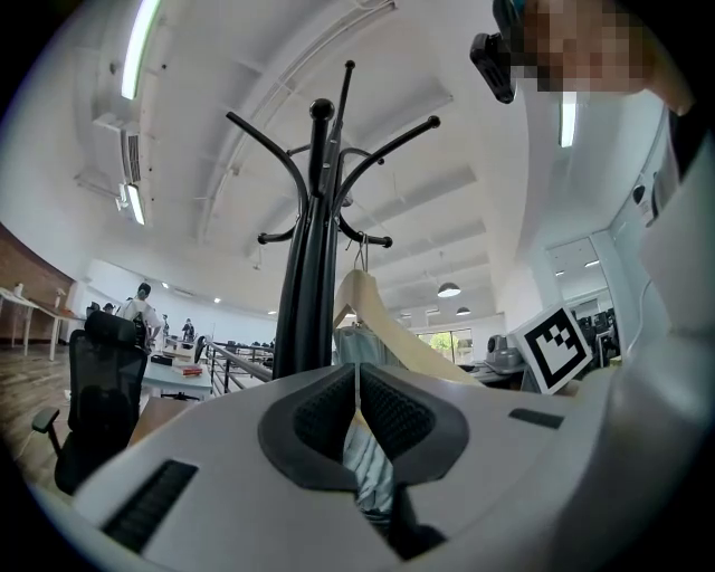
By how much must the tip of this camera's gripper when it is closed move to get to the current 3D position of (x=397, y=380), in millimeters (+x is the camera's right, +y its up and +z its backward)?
(14, 3, 28)

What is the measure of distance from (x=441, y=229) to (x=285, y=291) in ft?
12.956

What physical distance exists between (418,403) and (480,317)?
6.350 meters

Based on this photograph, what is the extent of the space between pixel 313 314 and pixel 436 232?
13.019 feet

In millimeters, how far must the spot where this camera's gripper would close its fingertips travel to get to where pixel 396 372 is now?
23

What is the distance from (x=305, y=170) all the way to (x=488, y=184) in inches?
122.95

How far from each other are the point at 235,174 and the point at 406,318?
562.9 cm

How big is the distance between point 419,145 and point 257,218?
3.168 metres

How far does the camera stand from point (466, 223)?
3.129m

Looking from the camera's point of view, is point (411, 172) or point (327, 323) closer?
point (327, 323)

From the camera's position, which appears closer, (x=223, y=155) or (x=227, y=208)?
(x=223, y=155)

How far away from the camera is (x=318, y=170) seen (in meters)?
0.145

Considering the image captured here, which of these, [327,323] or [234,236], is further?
[234,236]

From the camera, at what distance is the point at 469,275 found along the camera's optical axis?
4.534m

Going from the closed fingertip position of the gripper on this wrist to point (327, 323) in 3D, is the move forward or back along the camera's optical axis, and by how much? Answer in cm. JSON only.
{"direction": "forward", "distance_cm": 4.4}

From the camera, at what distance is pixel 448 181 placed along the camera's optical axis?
7.946ft

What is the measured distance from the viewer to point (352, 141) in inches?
74.94

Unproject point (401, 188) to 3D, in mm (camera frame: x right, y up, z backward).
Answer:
(786, 1705, -2659)

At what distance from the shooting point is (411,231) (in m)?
3.505

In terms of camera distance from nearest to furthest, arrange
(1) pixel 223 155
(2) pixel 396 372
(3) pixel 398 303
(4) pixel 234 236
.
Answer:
1. (2) pixel 396 372
2. (1) pixel 223 155
3. (4) pixel 234 236
4. (3) pixel 398 303

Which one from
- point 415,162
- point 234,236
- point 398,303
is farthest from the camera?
point 398,303

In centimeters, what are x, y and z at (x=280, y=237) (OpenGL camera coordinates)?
(-11.2, 7.1, -23.2)

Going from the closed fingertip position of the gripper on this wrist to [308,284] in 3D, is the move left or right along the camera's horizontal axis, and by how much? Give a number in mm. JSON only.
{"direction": "left", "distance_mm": 55}

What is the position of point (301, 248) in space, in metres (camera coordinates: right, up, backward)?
(-0.060, 0.040, -0.175)

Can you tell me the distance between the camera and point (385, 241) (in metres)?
0.281

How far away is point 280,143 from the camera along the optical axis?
5.772 ft

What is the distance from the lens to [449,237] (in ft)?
11.462
